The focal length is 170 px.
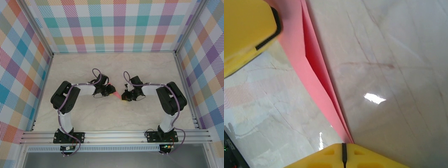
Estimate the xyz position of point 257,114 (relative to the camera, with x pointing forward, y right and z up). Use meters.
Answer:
(0.197, -0.093, -0.036)

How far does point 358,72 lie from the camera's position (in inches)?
2.90

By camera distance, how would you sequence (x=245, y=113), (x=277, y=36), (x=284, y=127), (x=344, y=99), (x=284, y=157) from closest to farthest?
(x=344, y=99)
(x=277, y=36)
(x=284, y=127)
(x=284, y=157)
(x=245, y=113)

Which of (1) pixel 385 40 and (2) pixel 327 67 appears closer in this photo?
(1) pixel 385 40

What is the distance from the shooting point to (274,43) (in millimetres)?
121

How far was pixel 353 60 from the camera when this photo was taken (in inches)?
2.89

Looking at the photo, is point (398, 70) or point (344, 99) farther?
point (344, 99)

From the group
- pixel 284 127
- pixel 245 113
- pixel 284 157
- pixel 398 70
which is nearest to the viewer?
pixel 398 70

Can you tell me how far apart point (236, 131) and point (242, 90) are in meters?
0.17

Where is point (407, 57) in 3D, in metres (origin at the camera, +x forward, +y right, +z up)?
(0.056, 0.025, 0.009)

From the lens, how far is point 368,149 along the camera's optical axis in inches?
3.23

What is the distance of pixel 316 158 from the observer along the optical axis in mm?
72

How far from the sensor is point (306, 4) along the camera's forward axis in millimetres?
85

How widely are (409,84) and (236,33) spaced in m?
0.07

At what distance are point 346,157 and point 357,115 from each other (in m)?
0.02

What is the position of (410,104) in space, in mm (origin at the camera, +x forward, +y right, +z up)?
(60, 28, -8)

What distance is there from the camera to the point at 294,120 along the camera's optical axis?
0.435 feet

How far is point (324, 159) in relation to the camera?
7.2 cm

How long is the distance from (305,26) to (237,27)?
0.03m

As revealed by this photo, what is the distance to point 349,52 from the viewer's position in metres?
0.07

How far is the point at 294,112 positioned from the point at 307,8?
2.99 inches

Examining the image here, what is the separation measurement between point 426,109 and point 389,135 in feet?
0.07

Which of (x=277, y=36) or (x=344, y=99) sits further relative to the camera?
(x=277, y=36)
